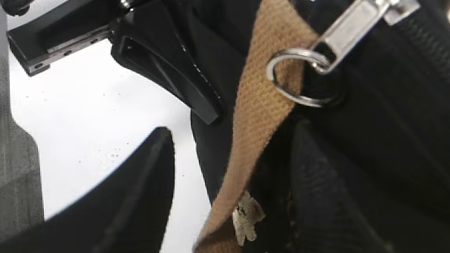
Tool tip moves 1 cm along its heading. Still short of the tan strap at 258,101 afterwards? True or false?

True.

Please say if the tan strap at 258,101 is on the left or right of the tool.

Right.

